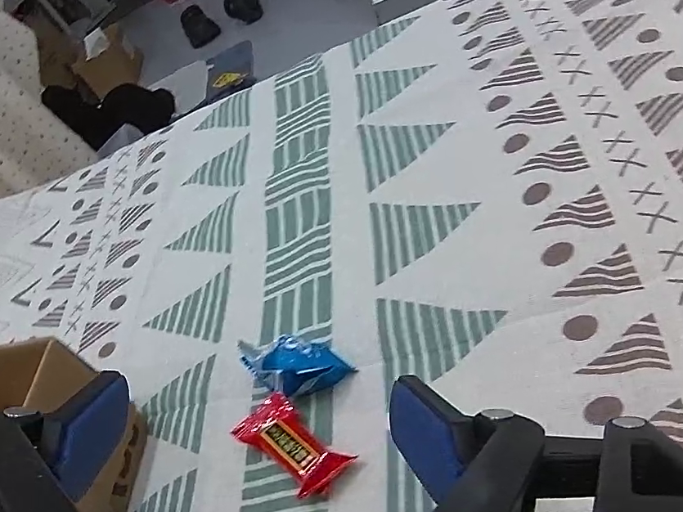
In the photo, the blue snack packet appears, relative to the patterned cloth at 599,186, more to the left.
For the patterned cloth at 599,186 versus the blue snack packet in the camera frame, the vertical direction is up.
